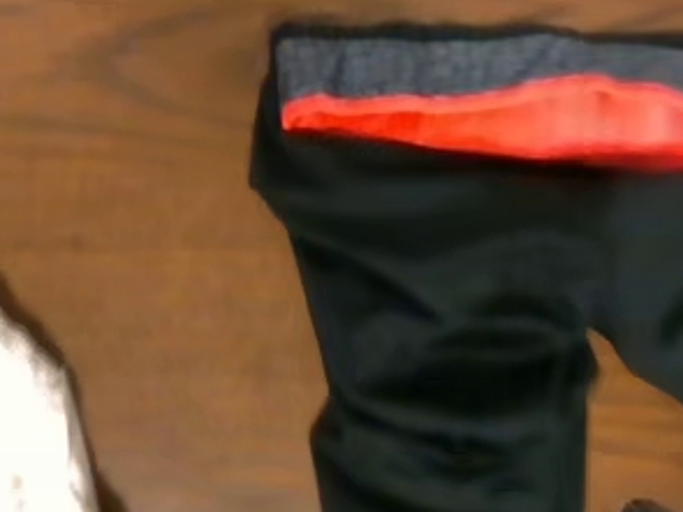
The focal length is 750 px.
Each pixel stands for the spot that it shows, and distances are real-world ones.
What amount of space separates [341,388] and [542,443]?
120mm

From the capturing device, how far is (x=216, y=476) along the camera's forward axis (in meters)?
0.408

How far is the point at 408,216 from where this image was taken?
42.1 cm

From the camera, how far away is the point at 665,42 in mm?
484

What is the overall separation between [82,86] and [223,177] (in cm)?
9.8

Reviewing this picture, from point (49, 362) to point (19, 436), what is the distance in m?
0.043

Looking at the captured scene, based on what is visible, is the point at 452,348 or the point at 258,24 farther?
the point at 258,24

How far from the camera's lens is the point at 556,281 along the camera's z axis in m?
0.432

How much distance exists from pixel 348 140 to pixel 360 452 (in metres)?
0.175

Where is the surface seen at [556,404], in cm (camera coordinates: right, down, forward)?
(12.0, 8.3, 42.7)

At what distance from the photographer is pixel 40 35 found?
0.433m

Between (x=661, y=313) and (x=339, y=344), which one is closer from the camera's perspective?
(x=339, y=344)

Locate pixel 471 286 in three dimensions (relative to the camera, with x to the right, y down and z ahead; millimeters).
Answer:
(70, 17, 419)

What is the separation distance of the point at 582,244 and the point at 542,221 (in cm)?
2.6

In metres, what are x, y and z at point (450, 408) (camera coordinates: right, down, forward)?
(0.058, 0.083, 0.411)

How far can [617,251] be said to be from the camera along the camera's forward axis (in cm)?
43.9

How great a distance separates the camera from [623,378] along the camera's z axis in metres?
0.450

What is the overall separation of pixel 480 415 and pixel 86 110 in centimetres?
28.2

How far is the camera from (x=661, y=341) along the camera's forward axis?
44.4 centimetres

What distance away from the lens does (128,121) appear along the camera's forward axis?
1.419 ft
